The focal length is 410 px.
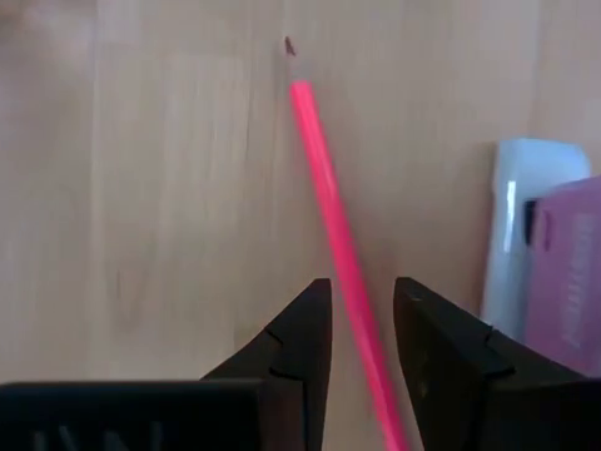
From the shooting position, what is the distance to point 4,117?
12.7cm

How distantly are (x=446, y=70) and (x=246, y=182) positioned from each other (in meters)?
0.076

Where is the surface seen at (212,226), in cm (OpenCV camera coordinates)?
(-2.8, 0.0, 13.2)

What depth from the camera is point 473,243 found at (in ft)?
0.447

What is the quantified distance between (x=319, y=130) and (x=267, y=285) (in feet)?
0.172

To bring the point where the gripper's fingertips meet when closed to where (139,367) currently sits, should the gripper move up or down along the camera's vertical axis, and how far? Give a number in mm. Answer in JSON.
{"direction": "down", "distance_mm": 26}

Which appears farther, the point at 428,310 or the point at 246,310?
the point at 246,310

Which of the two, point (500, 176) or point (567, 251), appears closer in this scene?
point (567, 251)

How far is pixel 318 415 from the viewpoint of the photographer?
79mm

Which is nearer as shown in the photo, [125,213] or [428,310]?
[428,310]

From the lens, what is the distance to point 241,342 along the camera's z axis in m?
0.134

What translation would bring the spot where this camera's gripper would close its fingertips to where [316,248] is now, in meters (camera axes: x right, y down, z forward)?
(-0.011, -0.013, 0.025)

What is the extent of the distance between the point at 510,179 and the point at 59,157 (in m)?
0.139

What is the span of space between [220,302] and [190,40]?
0.083 meters

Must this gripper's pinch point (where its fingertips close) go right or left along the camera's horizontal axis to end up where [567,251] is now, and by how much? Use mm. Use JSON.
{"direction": "right", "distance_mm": 52}

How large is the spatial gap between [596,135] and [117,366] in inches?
7.11

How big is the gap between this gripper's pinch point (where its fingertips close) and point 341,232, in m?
0.029

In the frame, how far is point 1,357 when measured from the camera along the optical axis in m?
0.131

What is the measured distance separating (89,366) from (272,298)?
62mm

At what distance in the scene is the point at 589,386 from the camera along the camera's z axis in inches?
1.33

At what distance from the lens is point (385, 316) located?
0.136 meters

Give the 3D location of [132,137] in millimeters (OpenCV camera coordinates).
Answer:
(-52, -27, 129)

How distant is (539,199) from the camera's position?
0.385 ft

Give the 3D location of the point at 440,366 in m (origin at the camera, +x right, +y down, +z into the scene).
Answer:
(0.024, 0.024, 0.068)

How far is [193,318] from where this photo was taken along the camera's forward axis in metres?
0.133
